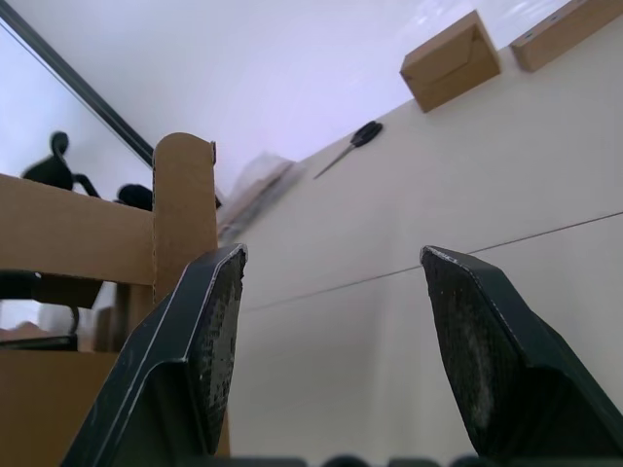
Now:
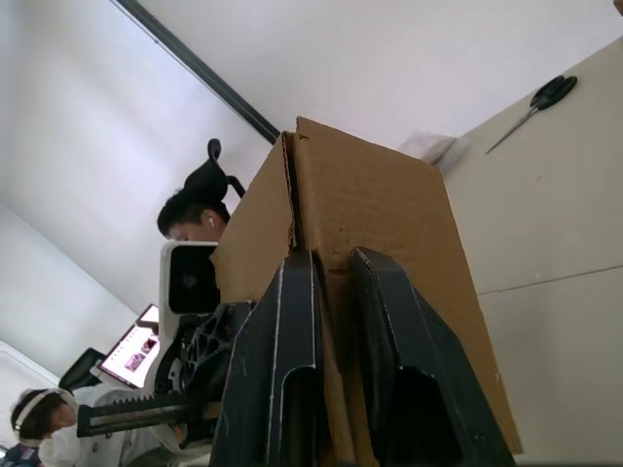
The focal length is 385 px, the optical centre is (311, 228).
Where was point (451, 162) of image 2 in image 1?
[287, 183]
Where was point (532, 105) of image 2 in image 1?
[352, 142]
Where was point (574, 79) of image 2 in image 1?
[380, 125]
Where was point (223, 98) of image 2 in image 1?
[74, 91]
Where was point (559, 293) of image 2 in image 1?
[324, 301]
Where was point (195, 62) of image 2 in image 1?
[40, 46]
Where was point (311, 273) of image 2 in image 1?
on the gripper
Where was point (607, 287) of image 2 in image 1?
[351, 296]
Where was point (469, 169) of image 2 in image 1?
[299, 191]
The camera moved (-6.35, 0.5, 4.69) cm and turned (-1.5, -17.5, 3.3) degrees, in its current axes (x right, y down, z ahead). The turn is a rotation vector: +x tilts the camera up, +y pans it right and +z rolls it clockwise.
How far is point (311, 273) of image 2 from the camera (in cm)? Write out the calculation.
Match in image 1: it moves with the camera, so can't triangulate
Depth: about 7.9 cm
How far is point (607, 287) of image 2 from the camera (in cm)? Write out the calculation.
Match in image 1: (351, 296)
Lens distortion: small
Without the rotation = (351, 296) rotated by (1.5, 17.5, -3.3) degrees = (481, 285)
Shift in x = 481 - 607 = -126 px
Pixels from centre = 481 - 311 = 170 px
Depth = (focal length * move right - pixels from centre * move ahead) / shift = (385 * (-6.35) - 170 * 4.69) / (-126) = (-2444.75 - 797.3) / (-126) = -3242.05 / (-126) = 25.7 cm
